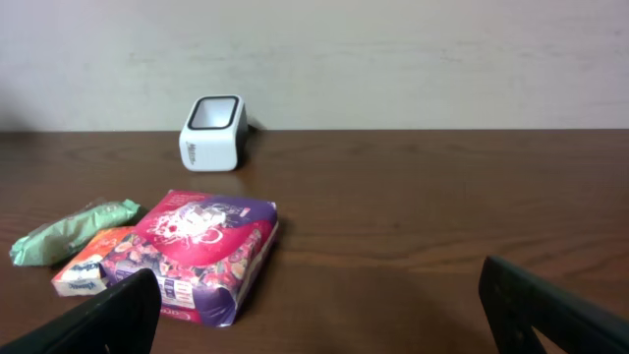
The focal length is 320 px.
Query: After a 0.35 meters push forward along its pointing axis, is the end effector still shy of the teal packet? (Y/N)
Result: N
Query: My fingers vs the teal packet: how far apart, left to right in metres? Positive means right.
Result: -0.264
